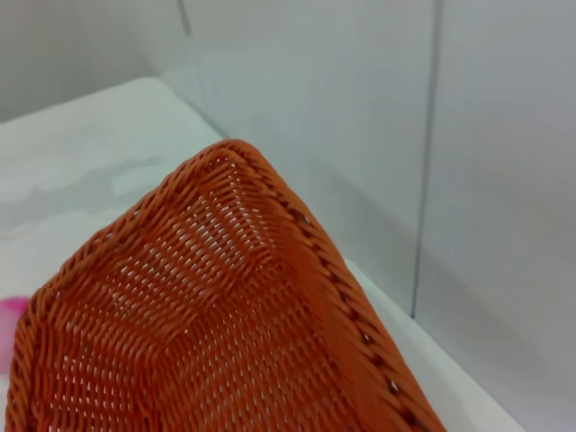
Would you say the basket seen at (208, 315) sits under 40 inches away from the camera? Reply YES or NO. YES
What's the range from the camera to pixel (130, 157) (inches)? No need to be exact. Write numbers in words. twenty-eight inches
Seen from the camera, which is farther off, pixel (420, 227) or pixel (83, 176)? pixel (83, 176)
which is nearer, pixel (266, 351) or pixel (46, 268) pixel (266, 351)
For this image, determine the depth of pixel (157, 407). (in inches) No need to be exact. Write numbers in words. seventeen inches
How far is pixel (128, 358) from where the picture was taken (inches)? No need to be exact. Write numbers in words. eighteen inches
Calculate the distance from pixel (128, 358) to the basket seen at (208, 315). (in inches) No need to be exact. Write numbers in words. three inches
